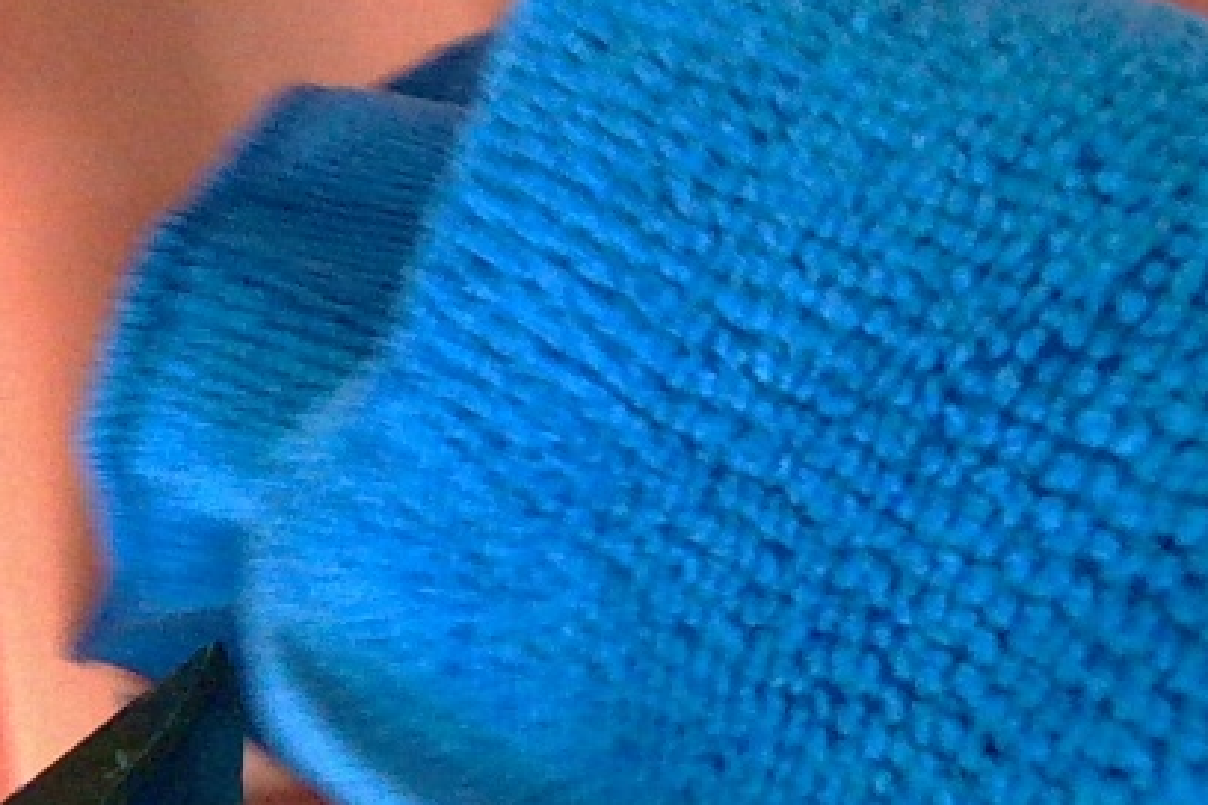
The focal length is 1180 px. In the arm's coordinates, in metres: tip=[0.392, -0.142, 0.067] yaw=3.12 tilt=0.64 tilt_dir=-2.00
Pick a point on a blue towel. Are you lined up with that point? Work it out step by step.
Blue towel: pixel (910, 546)
Going straight down, the gripper lands at: (705, 672)
Gap right in the picture ≈ 0.001 m
Gap up in the picture ≈ 0.013 m
Picture right, in the arm's axes = (cos(yaw), sin(yaw)) = (cos(3.12), sin(3.12)) = (-1.000, 0.022)
Picture up, in the arm's axes = (-sin(yaw), cos(yaw)) = (-0.022, -1.000)
Move = gap right · picture right + gap up · picture up = 0.001 · (-1.000, 0.022) + 0.013 · (-0.022, -1.000) = (-0.001, -0.013) m
New position = tip + move = (0.392, -0.142) + (-0.001, -0.013) = (0.391, -0.155) m
Distance to move = √((-0.001)² + (-0.013)²) = 0.013 m
Lined up (within 0.02 m)? 0.013 < 0.02, so yes
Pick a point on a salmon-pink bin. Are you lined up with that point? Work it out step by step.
Salmon-pink bin: pixel (111, 36)
Going straight down, the gripper lands at: (705, 672)
Gap right in the picture ≈ -0.069 m
Gap up in the picture ≈ 0.105 m
Picture right, in the arm's axes = (cos(yaw), sin(yaw)) = (cos(3.12), sin(3.12)) = (-1.000, 0.022)
Picture up, in the arm's axes = (-sin(yaw), cos(yaw)) = (-0.022, -1.000)
Move = gap right · picture right + gap up · picture up = -0.069 · (-1.000, 0.022) + 0.105 · (-0.022, -1.000) = (0.067, -0.107) m
New position = tip + move = (0.392, -0.142) + (0.067, -0.107) = (0.459, -0.249) m
Distance to move = √(0.067² + (-0.107)²) = 0.126 m
Lined up (within 0.02 m)? 0.126 ≥ 0.02, so no
